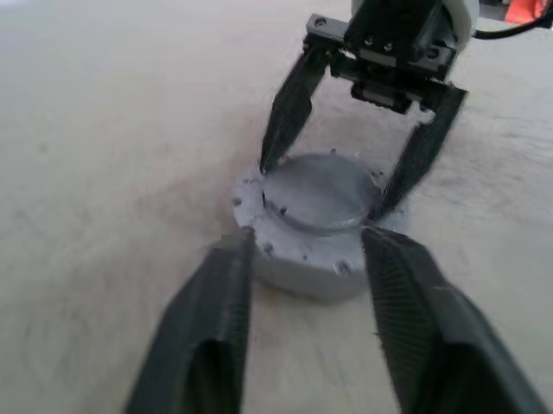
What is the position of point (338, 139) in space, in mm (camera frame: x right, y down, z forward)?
(49, -56, 263)

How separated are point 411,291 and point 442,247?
0.142 meters

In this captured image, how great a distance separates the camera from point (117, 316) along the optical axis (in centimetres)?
15.9

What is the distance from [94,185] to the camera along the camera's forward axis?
222 millimetres

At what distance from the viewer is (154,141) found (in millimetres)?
258

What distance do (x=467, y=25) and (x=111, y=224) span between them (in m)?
0.214

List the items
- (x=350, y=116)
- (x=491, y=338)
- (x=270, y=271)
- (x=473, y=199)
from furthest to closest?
(x=350, y=116), (x=473, y=199), (x=270, y=271), (x=491, y=338)

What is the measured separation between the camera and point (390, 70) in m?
0.176

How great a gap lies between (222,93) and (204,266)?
0.874 feet

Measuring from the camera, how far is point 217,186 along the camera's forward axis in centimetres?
22.4

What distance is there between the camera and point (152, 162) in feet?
0.786

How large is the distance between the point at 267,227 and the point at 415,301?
0.103 meters

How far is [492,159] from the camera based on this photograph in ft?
0.832

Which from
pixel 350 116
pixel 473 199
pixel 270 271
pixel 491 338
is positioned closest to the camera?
pixel 491 338

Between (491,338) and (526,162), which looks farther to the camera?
(526,162)

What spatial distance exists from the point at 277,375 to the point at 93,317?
0.089m

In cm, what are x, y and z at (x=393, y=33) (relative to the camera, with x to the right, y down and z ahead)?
(5.4, -8.1, 15.2)

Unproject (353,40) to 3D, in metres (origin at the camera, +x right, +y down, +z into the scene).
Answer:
(0.038, -0.082, 0.161)

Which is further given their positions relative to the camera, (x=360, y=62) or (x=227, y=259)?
(x=360, y=62)

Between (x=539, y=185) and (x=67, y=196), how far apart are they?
315 mm

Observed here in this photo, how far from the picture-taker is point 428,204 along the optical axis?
0.217 meters

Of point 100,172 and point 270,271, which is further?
point 100,172

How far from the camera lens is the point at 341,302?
16.9 cm
